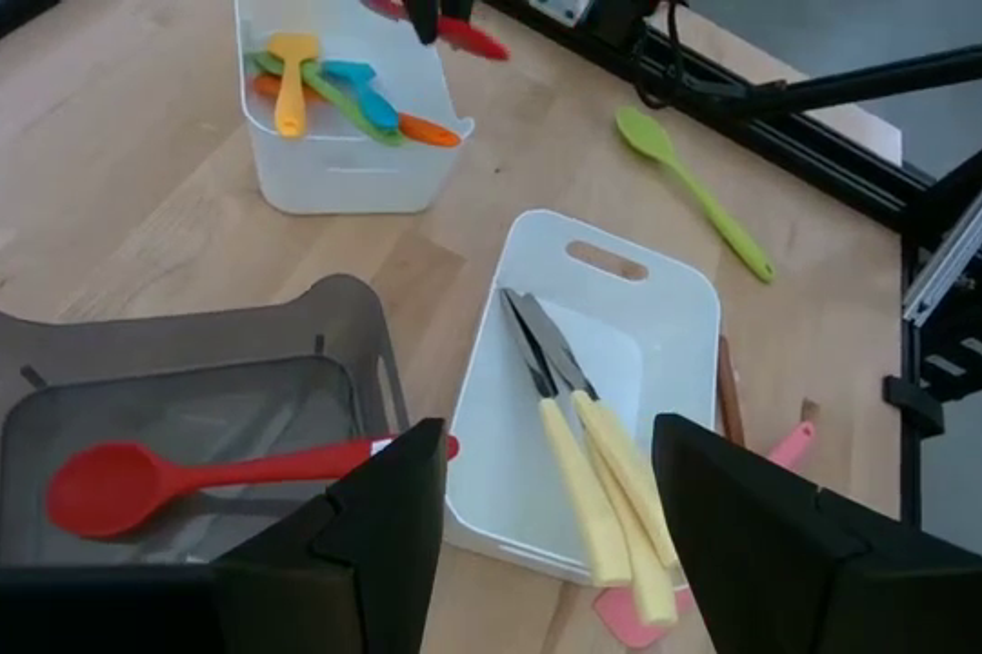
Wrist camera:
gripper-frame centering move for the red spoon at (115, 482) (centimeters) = left: 18.8, down: 10.5
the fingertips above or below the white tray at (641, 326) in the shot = below
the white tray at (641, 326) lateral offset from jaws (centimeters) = right: 9.6
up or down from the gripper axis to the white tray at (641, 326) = down
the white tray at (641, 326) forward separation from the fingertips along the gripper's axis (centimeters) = 30.0
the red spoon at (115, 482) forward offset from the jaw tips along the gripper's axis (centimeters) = 13.8
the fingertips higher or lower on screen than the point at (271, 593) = higher
